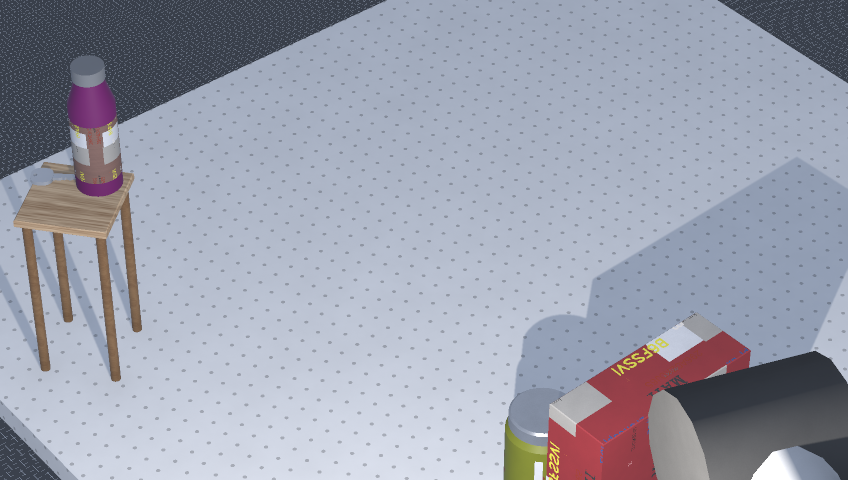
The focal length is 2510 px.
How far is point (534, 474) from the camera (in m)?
2.136
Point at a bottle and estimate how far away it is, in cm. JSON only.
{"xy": [93, 129], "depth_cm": 223.2}
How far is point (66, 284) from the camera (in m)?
2.402
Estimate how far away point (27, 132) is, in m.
4.127
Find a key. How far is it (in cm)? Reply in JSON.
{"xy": [47, 176], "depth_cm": 229.8}
